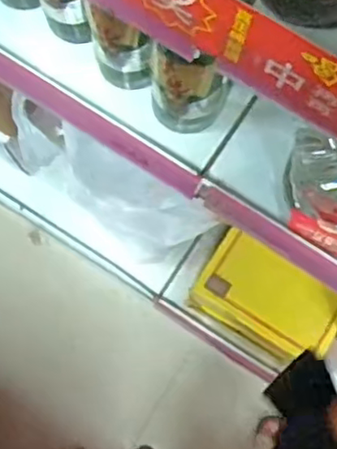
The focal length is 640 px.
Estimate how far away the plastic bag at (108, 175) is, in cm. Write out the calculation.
Endpoints: (11, 100), (218, 224)
Actual size ≈ 35.0 cm
Size in the image = √((218 − 11)² + (224 − 100)²) = 241 px
Distance from the camera = focal length × actual size ÷ size in the image = 640 × 35.0 ÷ 241 = 92.9 cm
